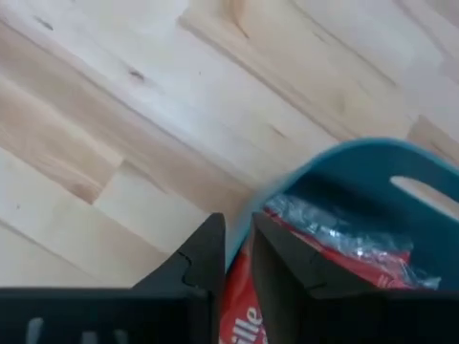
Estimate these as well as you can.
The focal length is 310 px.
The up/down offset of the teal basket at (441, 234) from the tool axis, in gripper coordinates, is 4.9 centimetres down.
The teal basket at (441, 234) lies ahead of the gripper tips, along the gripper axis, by 7.3 centimetres.
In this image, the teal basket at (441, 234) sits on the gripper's right.
